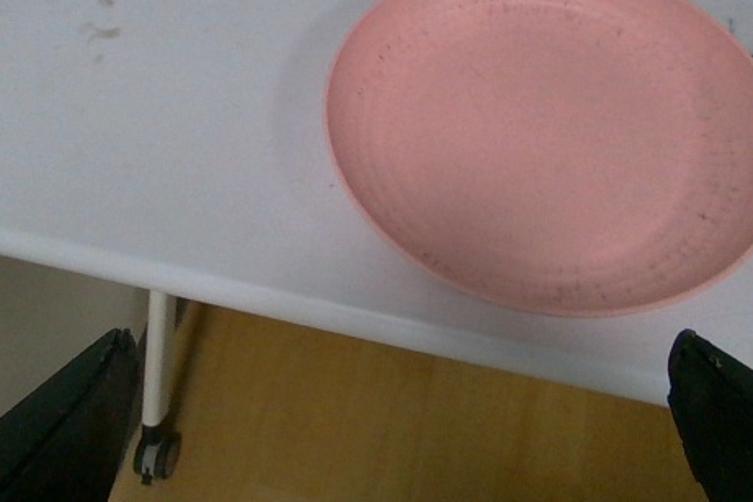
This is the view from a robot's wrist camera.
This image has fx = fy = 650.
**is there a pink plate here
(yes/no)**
yes

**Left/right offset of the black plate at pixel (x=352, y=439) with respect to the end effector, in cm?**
not in the image

